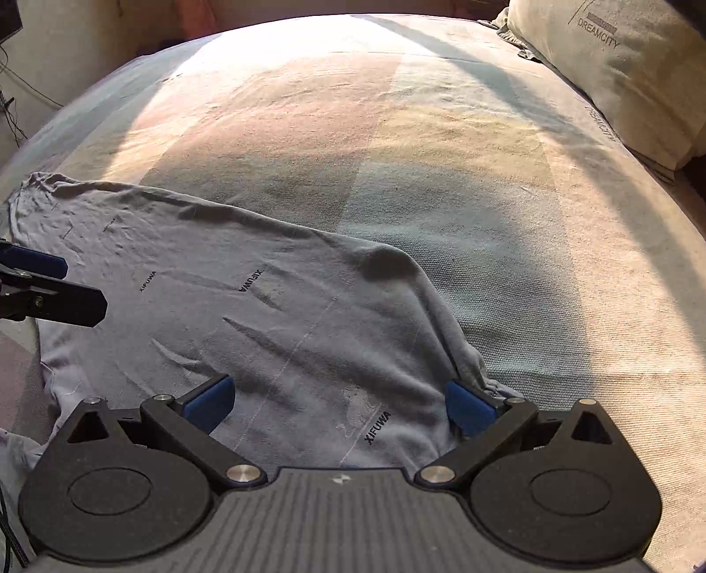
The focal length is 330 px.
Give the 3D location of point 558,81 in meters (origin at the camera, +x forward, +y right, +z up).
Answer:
(0.390, 0.385, 0.401)

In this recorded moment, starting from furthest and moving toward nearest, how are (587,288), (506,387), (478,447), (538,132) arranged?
(538,132) > (587,288) > (506,387) > (478,447)

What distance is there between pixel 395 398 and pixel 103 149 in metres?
0.562

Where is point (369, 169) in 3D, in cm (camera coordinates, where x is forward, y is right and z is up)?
(25.4, 2.1, 11.2)

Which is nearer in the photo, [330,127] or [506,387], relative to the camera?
[506,387]

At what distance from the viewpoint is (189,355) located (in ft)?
0.579

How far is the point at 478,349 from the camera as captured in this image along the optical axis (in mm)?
165

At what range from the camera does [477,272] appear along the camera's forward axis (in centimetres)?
19.2

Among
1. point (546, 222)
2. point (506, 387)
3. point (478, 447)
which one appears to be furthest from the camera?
point (546, 222)

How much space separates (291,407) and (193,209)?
187 mm

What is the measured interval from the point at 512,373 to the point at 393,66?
18.39 inches

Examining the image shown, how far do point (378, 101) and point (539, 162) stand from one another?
0.630 ft

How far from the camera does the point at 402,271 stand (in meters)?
0.187

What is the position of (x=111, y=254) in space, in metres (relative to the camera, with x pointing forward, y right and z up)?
(0.237, -0.207, 0.045)

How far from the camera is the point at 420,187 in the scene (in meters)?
0.238

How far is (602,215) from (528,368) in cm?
17.5

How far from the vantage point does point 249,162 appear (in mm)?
278

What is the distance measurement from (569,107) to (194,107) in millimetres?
554

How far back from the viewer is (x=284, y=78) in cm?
40.5

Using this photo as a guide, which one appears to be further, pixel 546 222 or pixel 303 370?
pixel 546 222

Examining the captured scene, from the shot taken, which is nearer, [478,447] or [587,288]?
[478,447]

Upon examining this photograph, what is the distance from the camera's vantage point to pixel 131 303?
20.3cm

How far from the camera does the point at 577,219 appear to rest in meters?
0.211
